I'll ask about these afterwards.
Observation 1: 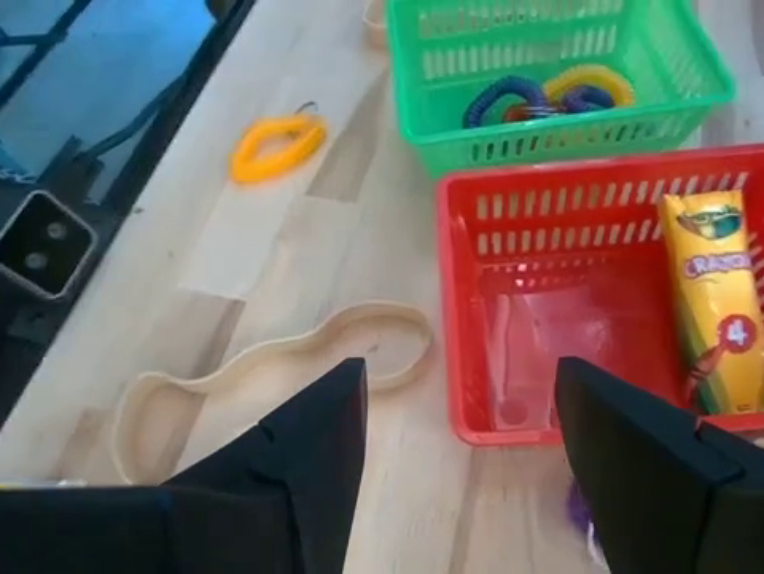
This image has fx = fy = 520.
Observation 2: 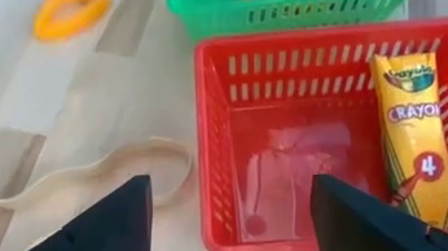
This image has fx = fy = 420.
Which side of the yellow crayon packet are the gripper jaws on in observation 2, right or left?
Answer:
Left.
